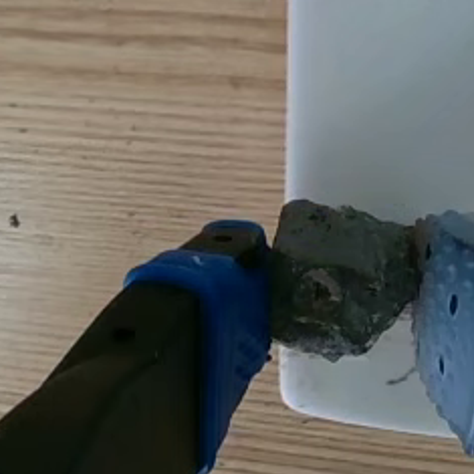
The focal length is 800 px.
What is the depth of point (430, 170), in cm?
11.7
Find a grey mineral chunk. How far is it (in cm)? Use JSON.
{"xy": [341, 271], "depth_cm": 12.6}
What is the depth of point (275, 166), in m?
0.136
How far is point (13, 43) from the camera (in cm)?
13.8
